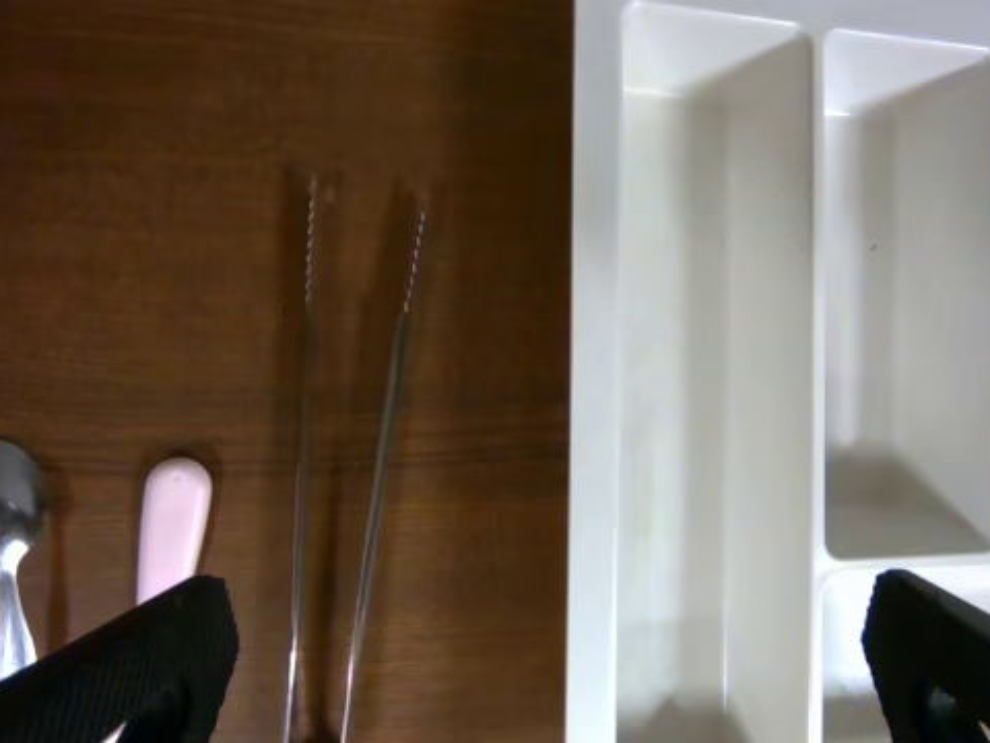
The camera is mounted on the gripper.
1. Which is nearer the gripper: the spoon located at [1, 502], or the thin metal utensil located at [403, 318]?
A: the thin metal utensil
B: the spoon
A
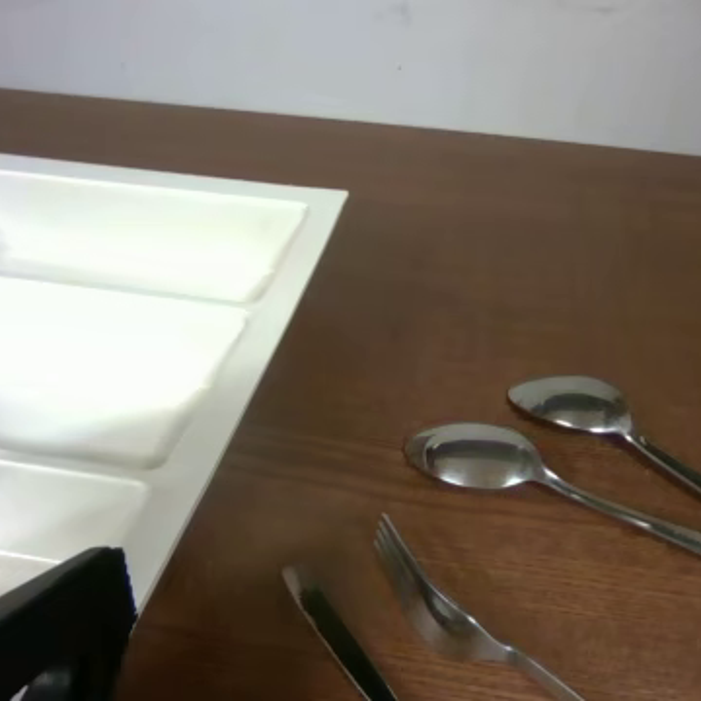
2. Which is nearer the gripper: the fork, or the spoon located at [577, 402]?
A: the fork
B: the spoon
A
